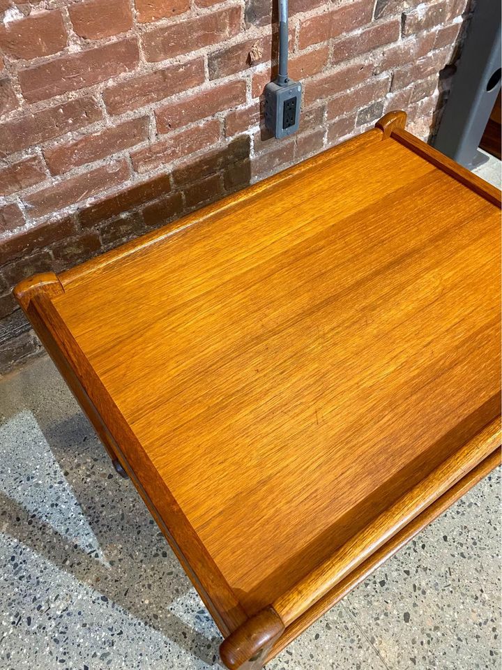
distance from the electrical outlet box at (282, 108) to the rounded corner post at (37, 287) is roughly 0.63 m
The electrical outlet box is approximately 0.07 m in width.
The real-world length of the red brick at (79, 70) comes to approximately 0.19 m.
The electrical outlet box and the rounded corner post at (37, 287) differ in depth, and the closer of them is the rounded corner post.
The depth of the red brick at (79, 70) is 1.21 m.
